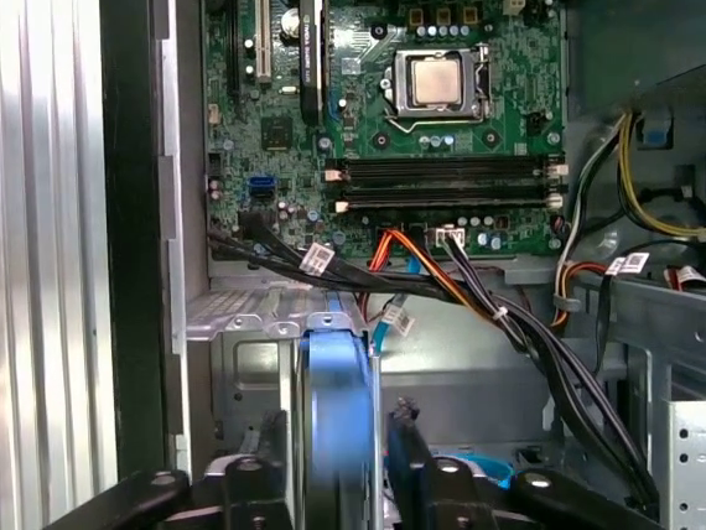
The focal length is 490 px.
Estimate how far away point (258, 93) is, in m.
0.330
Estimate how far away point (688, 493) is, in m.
0.194
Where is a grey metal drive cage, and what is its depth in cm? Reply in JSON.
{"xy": [249, 321], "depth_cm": 19.9}
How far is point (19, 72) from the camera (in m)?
0.353
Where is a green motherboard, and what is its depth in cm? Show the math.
Position in the image: (364, 105)
Opposite edges: (206, 96), (562, 96)
Size in pixels = 562 − 206 = 356 px
True size ≈ 24.4 cm
Distance = focal length × true size ÷ size in pixels = 490 × 24.4 ÷ 356 = 33.6 cm
